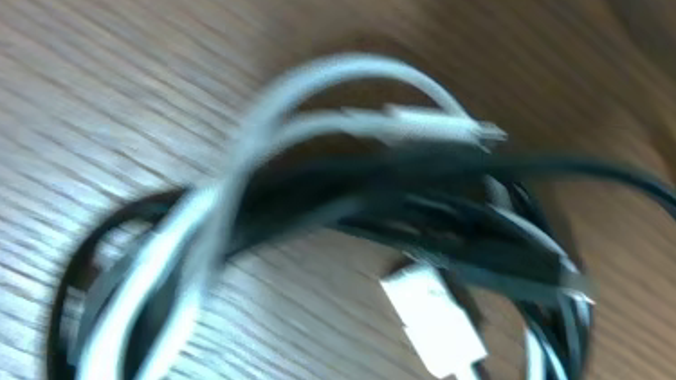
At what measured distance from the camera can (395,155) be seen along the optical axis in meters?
0.12

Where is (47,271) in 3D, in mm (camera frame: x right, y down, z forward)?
(-60, 17, 129)

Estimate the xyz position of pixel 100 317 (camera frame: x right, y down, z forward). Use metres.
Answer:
(-0.048, 0.026, 0.123)

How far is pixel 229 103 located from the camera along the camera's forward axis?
124mm

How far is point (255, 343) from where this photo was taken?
0.13 m

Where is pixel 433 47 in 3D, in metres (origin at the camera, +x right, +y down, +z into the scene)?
(0.020, -0.030, 0.124)

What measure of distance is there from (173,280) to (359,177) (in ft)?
0.14

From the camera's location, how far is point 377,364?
13.7cm

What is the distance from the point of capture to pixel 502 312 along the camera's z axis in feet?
0.45

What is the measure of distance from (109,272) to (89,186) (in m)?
0.02

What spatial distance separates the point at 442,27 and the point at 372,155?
1.21 inches

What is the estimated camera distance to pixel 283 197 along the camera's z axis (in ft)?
0.38

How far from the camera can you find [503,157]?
125mm

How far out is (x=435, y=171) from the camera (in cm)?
11.7

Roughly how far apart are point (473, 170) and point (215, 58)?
0.06 metres

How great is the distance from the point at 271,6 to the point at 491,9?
0.150 feet

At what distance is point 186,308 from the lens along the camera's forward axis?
0.399ft
